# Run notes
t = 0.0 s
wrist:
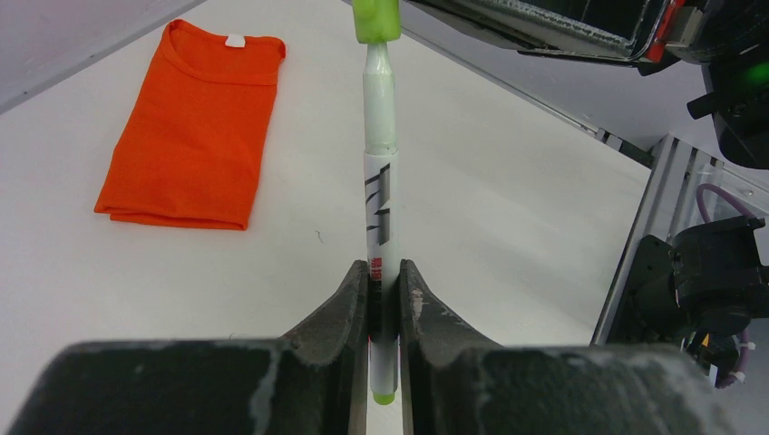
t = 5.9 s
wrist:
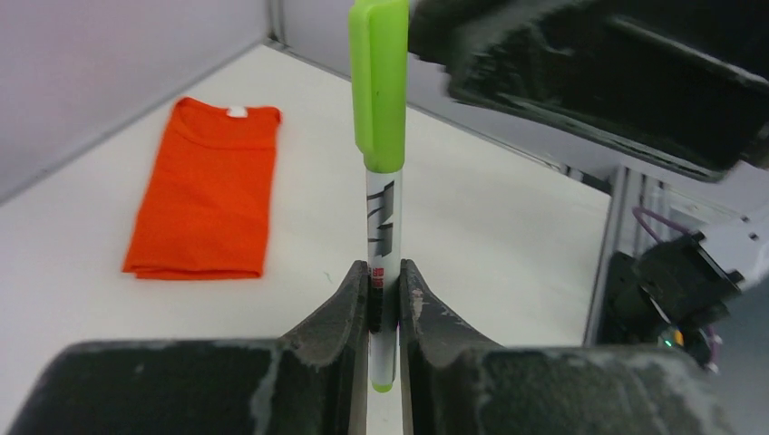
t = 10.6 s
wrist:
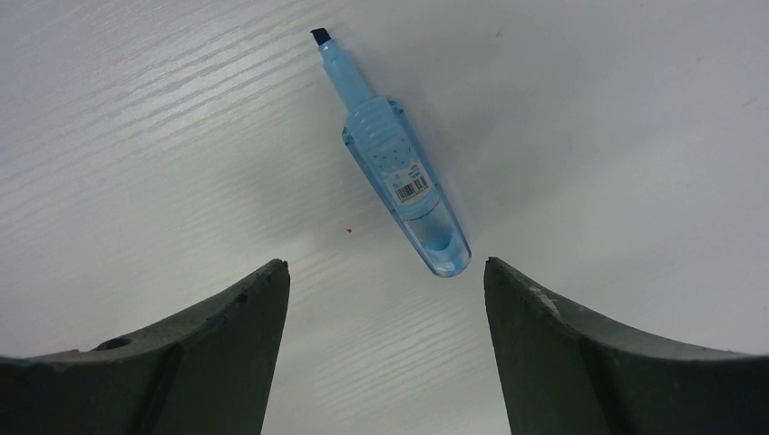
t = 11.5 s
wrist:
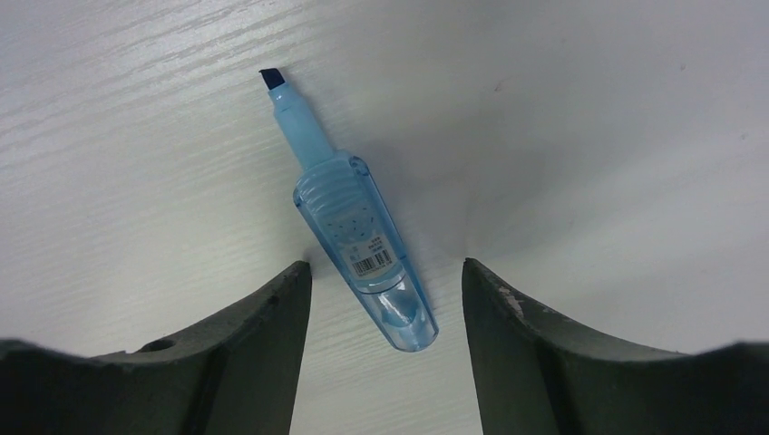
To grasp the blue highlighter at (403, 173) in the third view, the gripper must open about 3 centimetres.
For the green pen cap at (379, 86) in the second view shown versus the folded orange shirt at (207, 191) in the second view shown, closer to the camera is the green pen cap.
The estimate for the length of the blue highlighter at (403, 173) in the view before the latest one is 11 centimetres.
